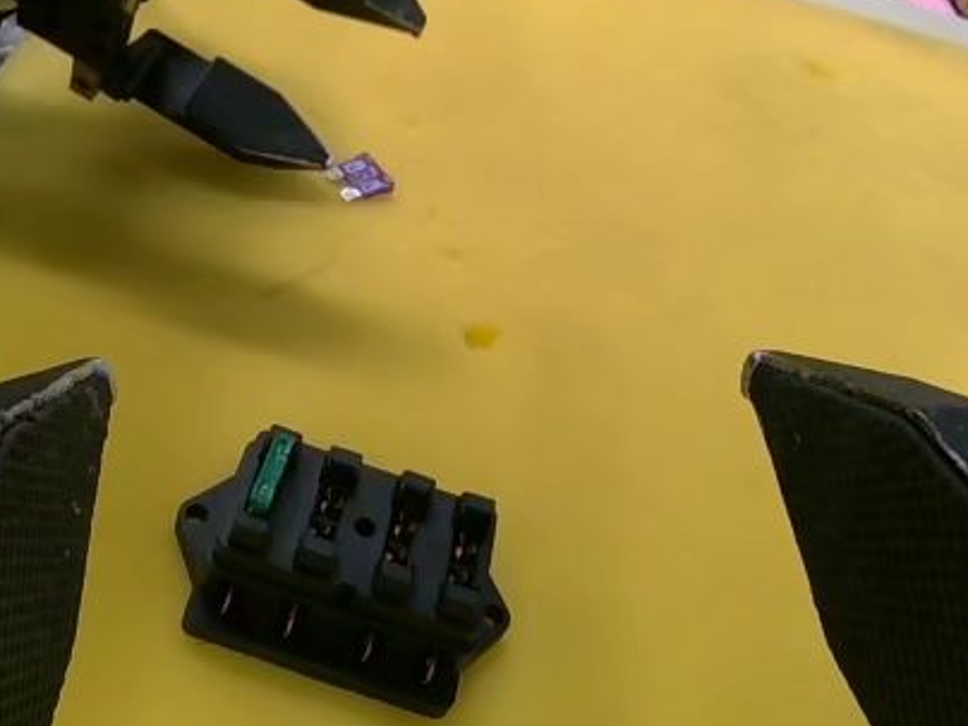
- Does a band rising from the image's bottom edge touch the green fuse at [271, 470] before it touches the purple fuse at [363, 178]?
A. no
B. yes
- B
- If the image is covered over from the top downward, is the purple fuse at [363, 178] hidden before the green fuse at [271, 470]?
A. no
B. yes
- B
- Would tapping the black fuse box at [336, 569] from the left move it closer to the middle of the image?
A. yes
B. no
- A
